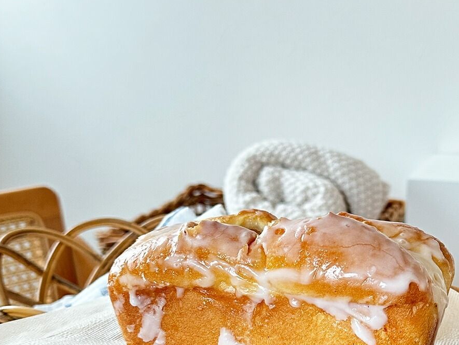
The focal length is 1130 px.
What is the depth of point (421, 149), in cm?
127.9
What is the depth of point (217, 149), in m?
1.389
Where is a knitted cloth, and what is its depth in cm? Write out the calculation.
Location: (301, 181)
Edge pixels: (226, 174), (388, 189)
Size in the image = sqrt((388 - 226)^2 + (189 - 174)^2) = 163 px
Actual size ≈ 15.8 cm
Distance = focal length * actual size / size in the image = 1130 * 15.8 / 163 = 109.5 cm
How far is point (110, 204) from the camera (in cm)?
148.6
